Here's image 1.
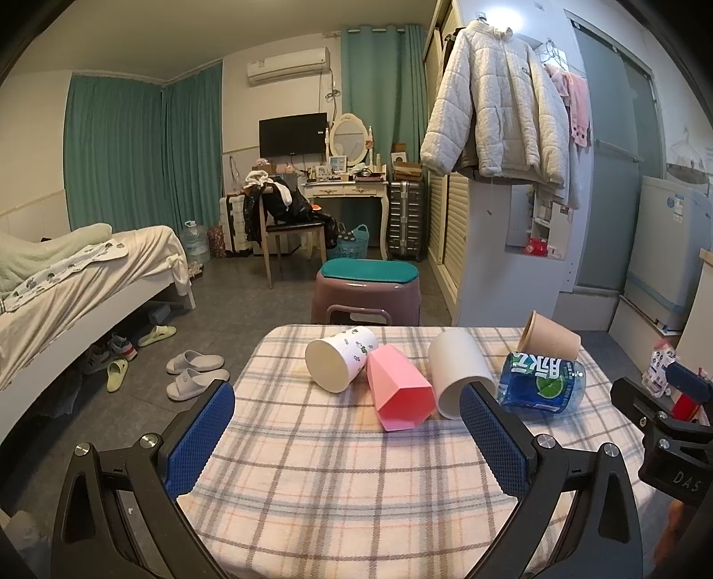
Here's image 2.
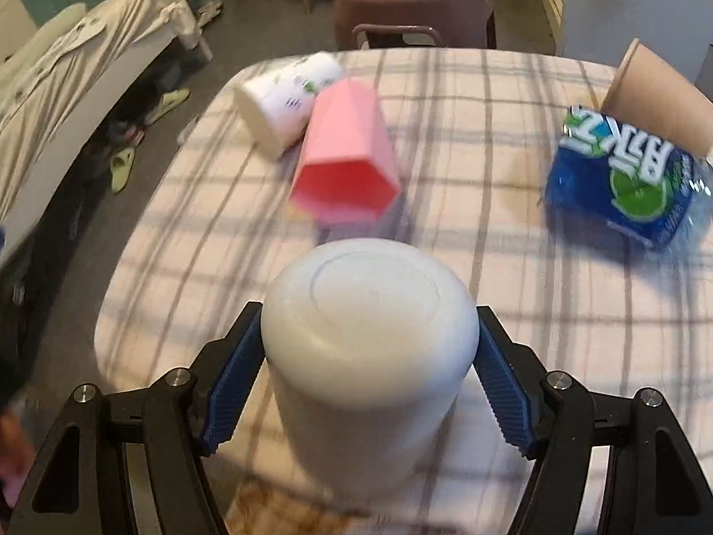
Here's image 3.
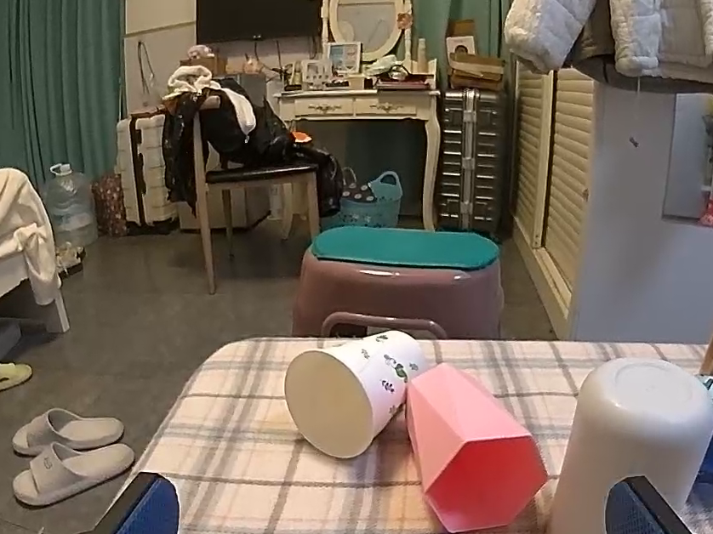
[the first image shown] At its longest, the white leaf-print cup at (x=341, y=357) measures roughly 9.8 cm.
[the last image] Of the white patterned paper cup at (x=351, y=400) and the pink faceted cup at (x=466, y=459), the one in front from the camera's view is the pink faceted cup.
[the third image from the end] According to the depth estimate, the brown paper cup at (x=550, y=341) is 29.6 cm from the camera.
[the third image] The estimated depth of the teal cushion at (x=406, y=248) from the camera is 85.8 cm.
